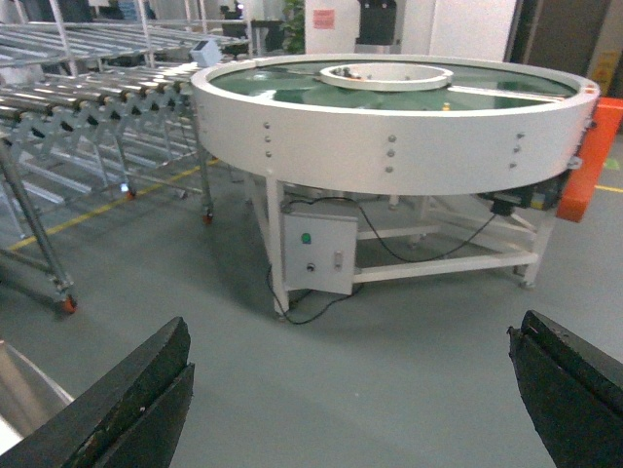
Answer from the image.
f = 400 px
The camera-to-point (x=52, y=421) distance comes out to 7cm.
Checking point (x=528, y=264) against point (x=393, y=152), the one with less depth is point (x=393, y=152).
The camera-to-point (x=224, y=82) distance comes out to 169cm.
